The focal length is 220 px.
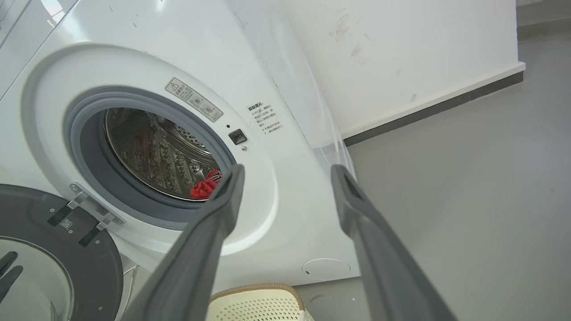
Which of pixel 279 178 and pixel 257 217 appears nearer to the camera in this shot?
pixel 279 178

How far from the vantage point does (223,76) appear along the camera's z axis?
0.277 meters

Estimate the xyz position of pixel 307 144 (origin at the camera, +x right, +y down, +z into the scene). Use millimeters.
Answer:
(35, -19, 328)

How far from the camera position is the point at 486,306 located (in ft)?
1.299

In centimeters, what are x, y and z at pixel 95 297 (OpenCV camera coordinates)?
(-42.5, 31.9, 47.2)

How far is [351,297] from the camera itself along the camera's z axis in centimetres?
53.6

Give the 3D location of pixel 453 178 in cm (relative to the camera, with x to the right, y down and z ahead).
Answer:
(50.4, 6.3, 64.1)

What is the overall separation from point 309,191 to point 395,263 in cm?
31.9

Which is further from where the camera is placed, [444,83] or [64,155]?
[444,83]

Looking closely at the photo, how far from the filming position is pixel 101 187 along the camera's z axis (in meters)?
0.468

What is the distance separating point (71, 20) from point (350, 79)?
79.7cm

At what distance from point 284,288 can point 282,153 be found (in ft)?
1.062

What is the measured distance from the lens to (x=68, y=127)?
377 millimetres

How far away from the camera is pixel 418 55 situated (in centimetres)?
77.1

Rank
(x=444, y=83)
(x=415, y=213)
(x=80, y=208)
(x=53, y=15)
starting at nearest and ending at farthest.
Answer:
1. (x=53, y=15)
2. (x=80, y=208)
3. (x=415, y=213)
4. (x=444, y=83)

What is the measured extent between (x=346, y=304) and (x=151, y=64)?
0.634 metres

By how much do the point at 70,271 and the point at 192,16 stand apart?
0.572 meters

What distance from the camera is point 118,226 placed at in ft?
1.763

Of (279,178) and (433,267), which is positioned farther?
(433,267)

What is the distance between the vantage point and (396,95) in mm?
860

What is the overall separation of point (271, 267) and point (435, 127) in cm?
78.1

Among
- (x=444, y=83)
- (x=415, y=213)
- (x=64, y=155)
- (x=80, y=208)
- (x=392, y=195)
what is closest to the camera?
(x=64, y=155)

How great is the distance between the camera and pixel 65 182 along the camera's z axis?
46.8 centimetres
